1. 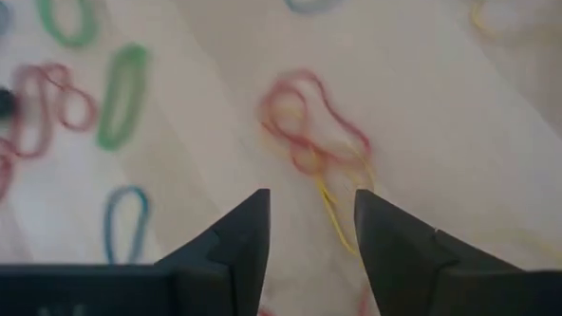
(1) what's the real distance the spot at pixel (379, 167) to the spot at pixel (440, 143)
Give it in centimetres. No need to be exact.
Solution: 4 cm.
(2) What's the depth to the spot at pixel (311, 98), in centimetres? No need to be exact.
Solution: 20 cm.
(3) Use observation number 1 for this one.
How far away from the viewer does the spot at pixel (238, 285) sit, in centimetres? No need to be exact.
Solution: 6 cm.
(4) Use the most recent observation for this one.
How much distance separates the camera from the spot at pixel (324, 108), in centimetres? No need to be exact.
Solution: 19 cm.
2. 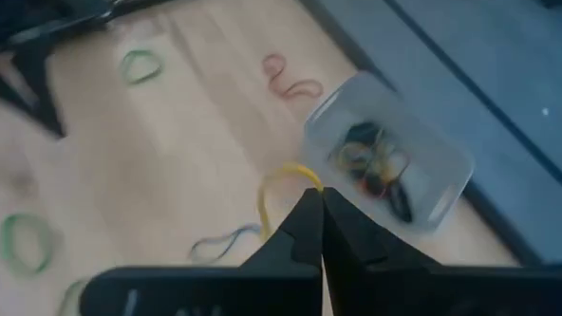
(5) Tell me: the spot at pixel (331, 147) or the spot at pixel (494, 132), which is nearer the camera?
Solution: The spot at pixel (331, 147).
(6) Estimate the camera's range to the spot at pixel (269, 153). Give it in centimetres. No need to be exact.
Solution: 43 cm.
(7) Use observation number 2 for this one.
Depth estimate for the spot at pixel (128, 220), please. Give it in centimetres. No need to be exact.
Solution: 37 cm.
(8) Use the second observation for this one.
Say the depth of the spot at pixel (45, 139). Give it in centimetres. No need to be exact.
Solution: 39 cm.
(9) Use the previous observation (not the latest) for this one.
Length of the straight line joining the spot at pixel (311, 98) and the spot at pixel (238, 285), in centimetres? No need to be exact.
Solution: 15 cm.
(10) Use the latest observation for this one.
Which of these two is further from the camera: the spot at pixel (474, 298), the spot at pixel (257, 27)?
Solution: The spot at pixel (257, 27).
